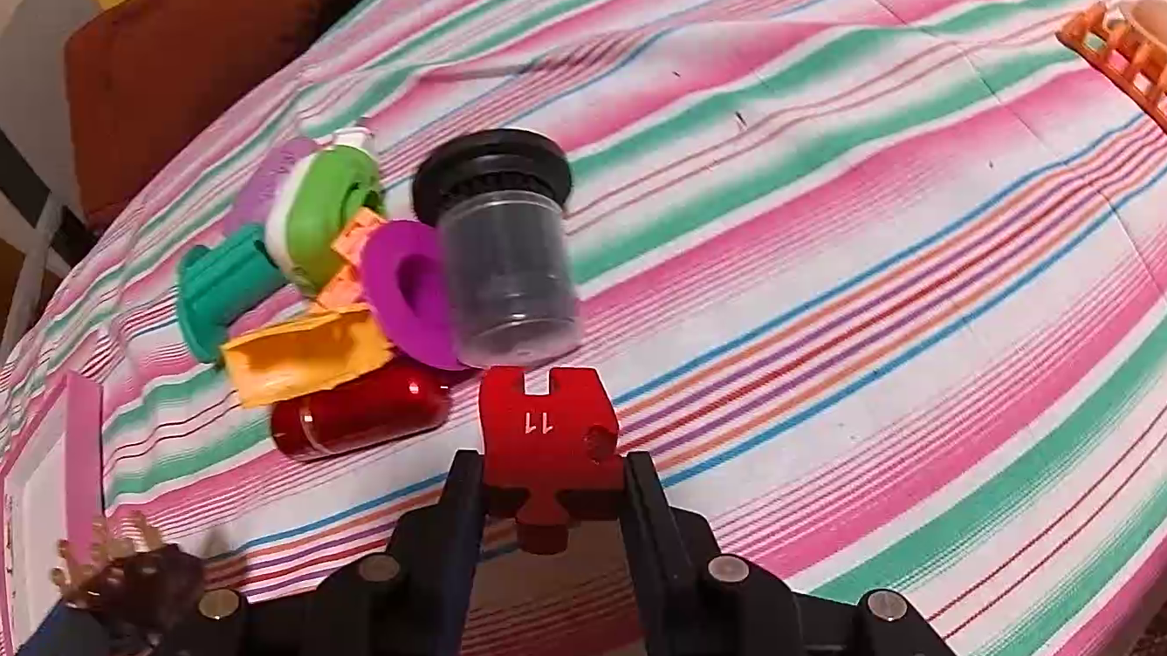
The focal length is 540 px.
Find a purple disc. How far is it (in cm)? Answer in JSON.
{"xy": [415, 291], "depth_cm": 16.8}
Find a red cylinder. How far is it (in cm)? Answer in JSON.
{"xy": [362, 413], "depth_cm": 16.8}
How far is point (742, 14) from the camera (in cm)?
22.0
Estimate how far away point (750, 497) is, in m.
0.135
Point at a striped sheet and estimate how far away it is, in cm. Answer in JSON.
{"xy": [860, 239], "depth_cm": 15.5}
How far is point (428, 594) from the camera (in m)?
0.075
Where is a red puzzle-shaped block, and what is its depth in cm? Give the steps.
Location: (545, 422)
Endpoints: (546, 386), (558, 552)
Apparent size = √((558 - 546)² + (552 - 386)²) = 166 px
Actual size ≈ 4.0 cm
Distance = focal length · actual size / apparent size = 540 · 4.0 / 166 = 13.0 cm
